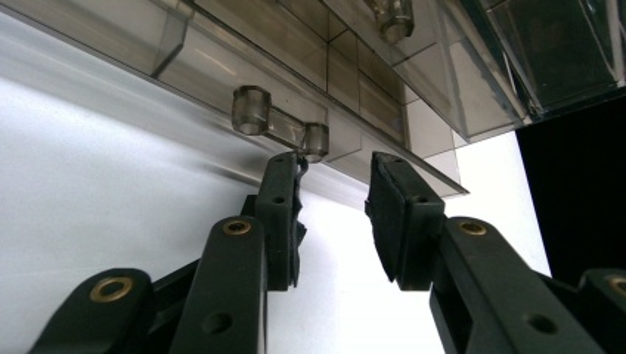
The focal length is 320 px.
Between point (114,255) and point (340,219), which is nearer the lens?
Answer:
point (114,255)
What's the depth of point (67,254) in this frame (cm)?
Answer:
roughly 7 centimetres
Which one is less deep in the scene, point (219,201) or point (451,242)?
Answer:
point (451,242)
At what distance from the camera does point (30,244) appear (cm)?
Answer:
roughly 6 centimetres
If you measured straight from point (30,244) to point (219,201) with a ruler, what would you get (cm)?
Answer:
roughly 4 centimetres
